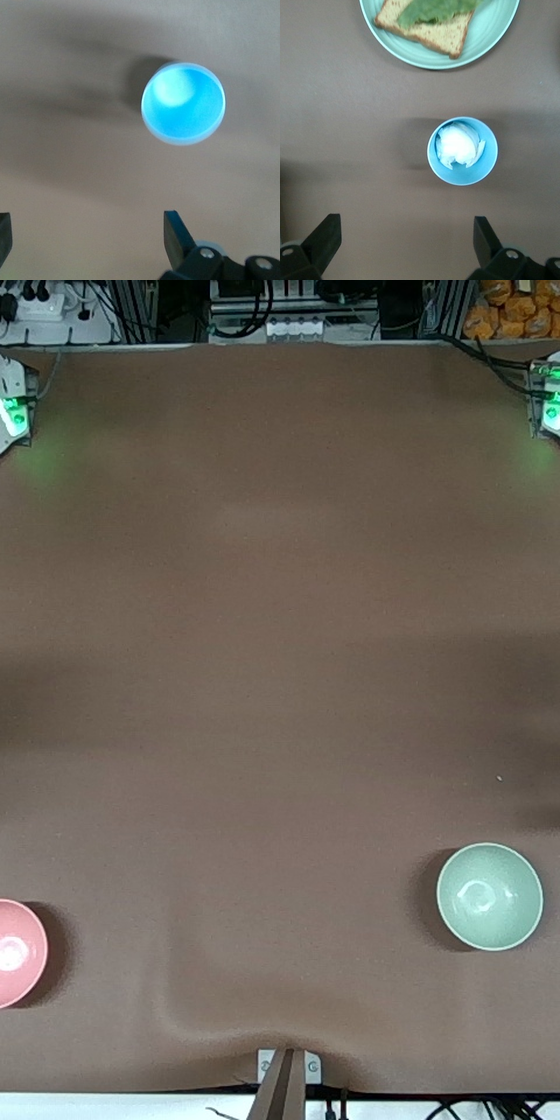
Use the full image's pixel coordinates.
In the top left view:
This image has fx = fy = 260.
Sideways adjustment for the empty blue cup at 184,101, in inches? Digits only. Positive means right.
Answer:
4.3
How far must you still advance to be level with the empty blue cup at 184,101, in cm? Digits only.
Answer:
16.4
